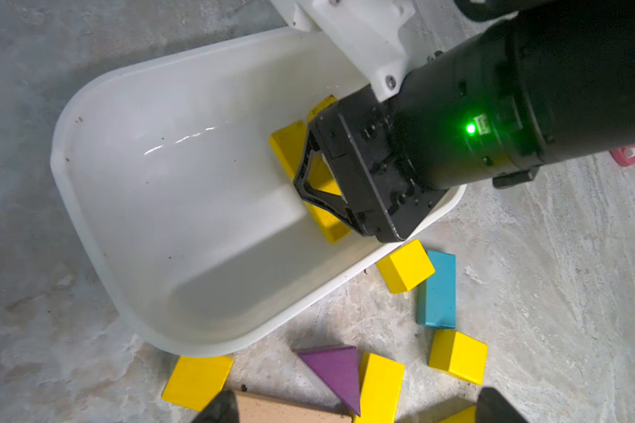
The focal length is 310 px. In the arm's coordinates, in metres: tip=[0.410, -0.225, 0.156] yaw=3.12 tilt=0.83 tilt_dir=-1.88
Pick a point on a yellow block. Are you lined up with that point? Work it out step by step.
Yellow block: at (379, 371)
Spot straight below the gripper: (304, 363)
Error right in the picture ≈ 0.057 m
Error up in the picture ≈ -0.008 m
Picture right, in the arm's axes = (cos(yaw), sin(yaw)) = (cos(3.12), sin(3.12)) = (-1.000, 0.022)
Picture up, in the arm's axes = (-sin(yaw), cos(yaw)) = (-0.022, -1.000)
Move = error right × picture right + error up × picture up = 0.057 × (-1.000, 0.022) + (-0.008) × (-0.022, -1.000) = (-0.057, 0.009) m
Goal = tip + move = (0.410, -0.225) + (-0.057, 0.009) = (0.353, -0.216) m
Distance to move = √((-0.057)² + 0.009²) = 0.058 m
Lined up (within 0.02 m)? 0.058 ≥ 0.02, so no
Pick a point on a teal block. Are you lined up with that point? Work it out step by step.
Teal block: at (435, 313)
Spot straight below the gripper: (304, 363)
Error right in the picture ≈ 0.107 m
Error up in the picture ≈ 0.030 m
Picture right, in the arm's axes = (cos(yaw), sin(yaw)) = (cos(3.12), sin(3.12)) = (-1.000, 0.022)
Picture up, in the arm's axes = (-sin(yaw), cos(yaw)) = (-0.022, -1.000)
Move = error right × picture right + error up × picture up = 0.107 × (-1.000, 0.022) + 0.030 × (-0.022, -1.000) = (-0.108, -0.028) m
Goal = tip + move = (0.410, -0.225) + (-0.108, -0.028) = (0.302, -0.253) m
Distance to move = √((-0.108)² + (-0.028)²) = 0.112 m
Lined up (within 0.02 m)? 0.112 ≥ 0.02, so no
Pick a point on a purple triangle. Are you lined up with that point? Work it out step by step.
Purple triangle: at (330, 361)
Spot straight below the gripper: (304, 363)
Error right in the picture ≈ 0.017 m
Error up in the picture ≈ 0.000 m
Picture right, in the arm's axes = (cos(yaw), sin(yaw)) = (cos(3.12), sin(3.12)) = (-1.000, 0.022)
Picture up, in the arm's axes = (-sin(yaw), cos(yaw)) = (-0.022, -1.000)
Move = error right × picture right + error up × picture up = 0.017 × (-1.000, 0.022) + 0.000 × (-0.022, -1.000) = (-0.017, 0.000) m
Goal = tip + move = (0.410, -0.225) + (-0.017, 0.000) = (0.393, -0.225) m
Distance to move = √((-0.017)² + 0.000²) = 0.017 m
Lined up (within 0.02 m)? 0.017 < 0.02, so yes
